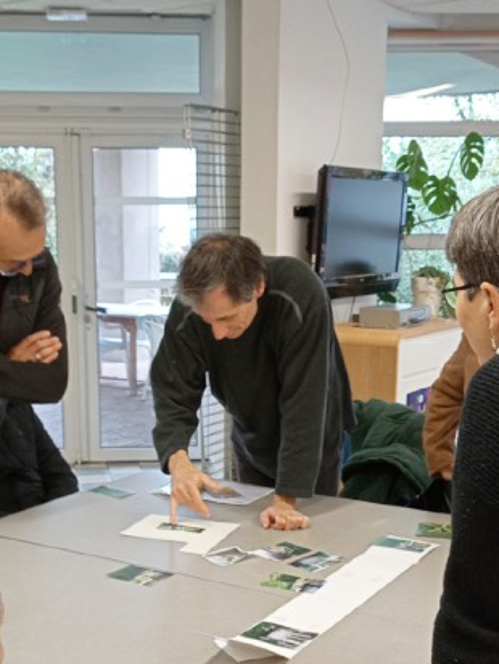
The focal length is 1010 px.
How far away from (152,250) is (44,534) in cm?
401

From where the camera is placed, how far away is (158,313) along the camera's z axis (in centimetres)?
644

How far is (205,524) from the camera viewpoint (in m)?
2.60

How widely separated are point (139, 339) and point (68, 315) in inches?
19.4

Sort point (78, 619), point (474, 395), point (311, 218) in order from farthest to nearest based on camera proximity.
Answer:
point (311, 218), point (78, 619), point (474, 395)

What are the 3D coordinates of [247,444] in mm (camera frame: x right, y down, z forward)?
(-8, 335, 2994)

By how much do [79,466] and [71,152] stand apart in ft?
6.41

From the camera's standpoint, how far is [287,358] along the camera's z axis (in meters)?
2.71

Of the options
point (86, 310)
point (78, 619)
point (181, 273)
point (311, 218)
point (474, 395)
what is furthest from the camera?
point (86, 310)

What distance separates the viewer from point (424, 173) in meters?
6.28

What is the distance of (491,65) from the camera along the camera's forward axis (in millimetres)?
6648

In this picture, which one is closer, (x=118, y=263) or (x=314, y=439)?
(x=314, y=439)

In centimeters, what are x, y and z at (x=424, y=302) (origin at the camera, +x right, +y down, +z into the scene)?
(104, -17, 612)

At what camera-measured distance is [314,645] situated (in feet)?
6.03

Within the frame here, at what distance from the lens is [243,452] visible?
3.05 m

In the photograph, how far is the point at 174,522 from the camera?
8.53ft

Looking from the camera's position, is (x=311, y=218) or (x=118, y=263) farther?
(x=118, y=263)

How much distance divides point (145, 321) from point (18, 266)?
3.98 metres

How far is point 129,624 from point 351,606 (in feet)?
1.50

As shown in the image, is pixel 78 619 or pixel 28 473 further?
pixel 28 473

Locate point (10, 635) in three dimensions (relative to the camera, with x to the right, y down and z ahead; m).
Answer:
(-0.46, 0.58, 1.87)

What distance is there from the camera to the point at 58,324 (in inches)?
105

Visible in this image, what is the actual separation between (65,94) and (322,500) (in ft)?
13.5
